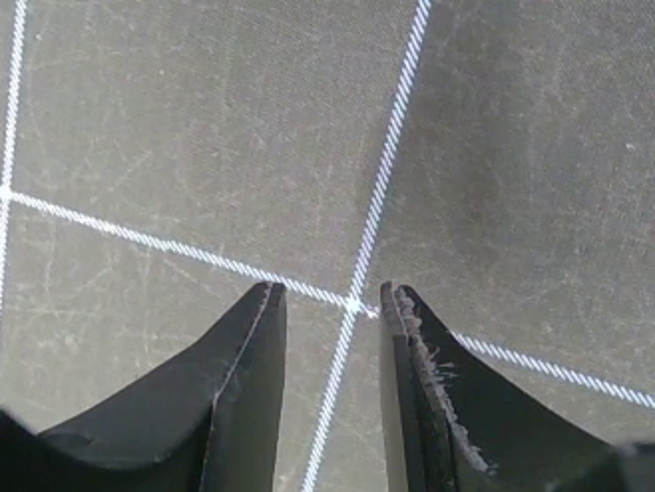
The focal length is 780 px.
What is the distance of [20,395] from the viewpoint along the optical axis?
0.824ft

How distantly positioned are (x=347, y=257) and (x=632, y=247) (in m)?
0.070

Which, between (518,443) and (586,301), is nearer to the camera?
(518,443)

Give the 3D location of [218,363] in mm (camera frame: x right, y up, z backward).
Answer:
(-14, -15, -100)

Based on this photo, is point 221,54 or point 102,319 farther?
point 102,319

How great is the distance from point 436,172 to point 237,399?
113 mm

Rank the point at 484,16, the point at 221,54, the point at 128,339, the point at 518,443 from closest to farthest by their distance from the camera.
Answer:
the point at 518,443
the point at 484,16
the point at 221,54
the point at 128,339

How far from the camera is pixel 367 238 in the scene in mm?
199

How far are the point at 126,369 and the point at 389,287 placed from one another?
92mm

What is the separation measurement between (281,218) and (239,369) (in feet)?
0.360

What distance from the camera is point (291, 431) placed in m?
0.223

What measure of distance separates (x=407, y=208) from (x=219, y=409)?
0.117 m

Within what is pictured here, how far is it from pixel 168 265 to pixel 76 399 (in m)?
0.059

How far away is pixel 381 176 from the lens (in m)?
0.194

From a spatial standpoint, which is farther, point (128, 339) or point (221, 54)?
point (128, 339)

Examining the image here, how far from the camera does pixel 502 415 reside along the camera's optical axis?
0.085 metres

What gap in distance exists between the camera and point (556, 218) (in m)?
0.183

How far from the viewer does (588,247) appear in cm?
18.3

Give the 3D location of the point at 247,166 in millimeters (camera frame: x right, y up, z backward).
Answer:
(-21, 21, -204)

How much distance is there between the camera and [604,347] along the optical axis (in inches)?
7.41

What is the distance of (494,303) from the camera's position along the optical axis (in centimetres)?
19.4

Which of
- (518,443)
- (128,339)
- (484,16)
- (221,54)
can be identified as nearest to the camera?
(518,443)

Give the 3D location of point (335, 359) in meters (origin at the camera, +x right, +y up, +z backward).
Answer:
(0.002, -0.030, -0.212)
